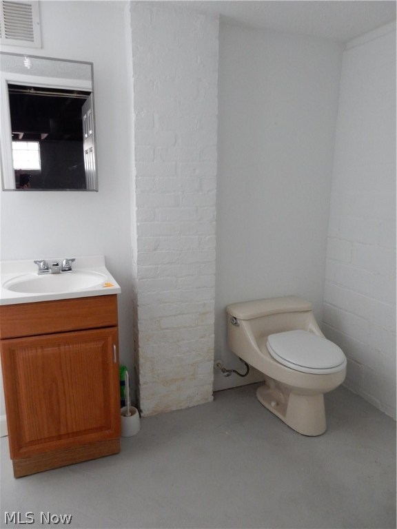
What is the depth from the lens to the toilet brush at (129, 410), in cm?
191.5
